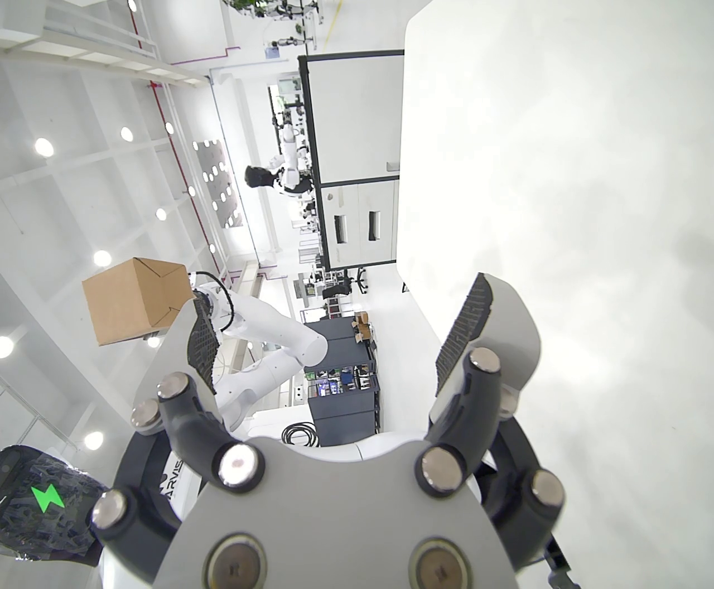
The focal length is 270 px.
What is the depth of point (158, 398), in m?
0.076
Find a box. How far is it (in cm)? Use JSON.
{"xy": [137, 297], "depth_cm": 28.1}
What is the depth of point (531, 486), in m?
0.066
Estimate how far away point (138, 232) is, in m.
4.122
